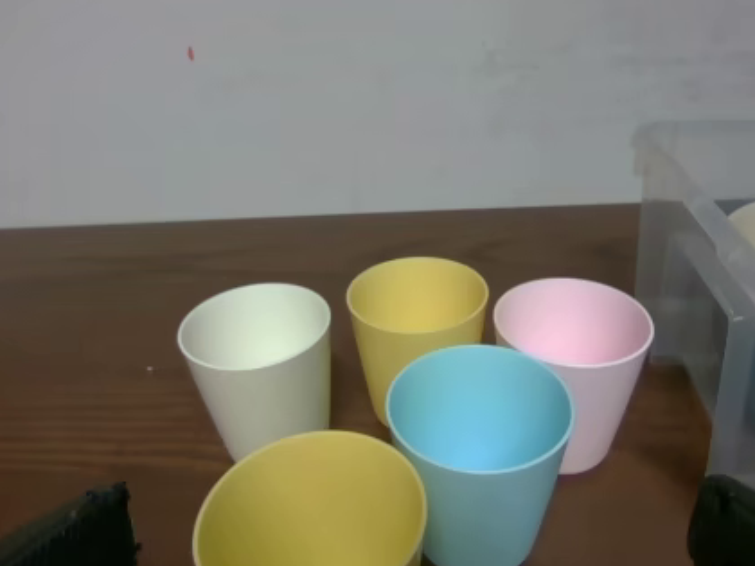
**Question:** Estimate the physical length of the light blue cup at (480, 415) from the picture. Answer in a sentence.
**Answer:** Measured end to end, the light blue cup at (480, 415) is approximately 3.8 in.

